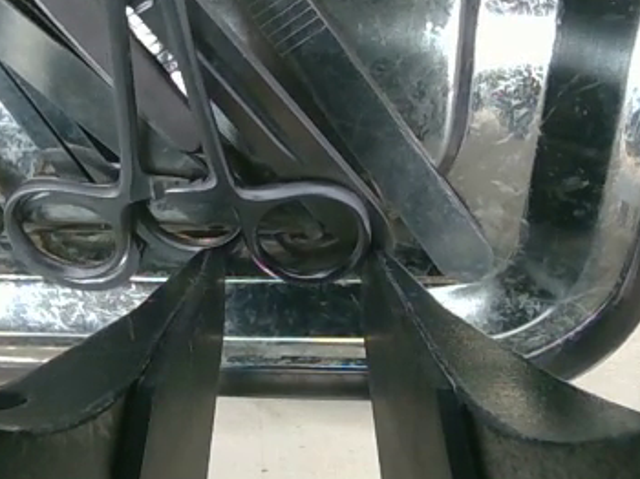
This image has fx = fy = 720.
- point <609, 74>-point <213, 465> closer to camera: point <609, 74>
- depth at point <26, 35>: 12.0 centimeters
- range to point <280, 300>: 15.1 centimeters
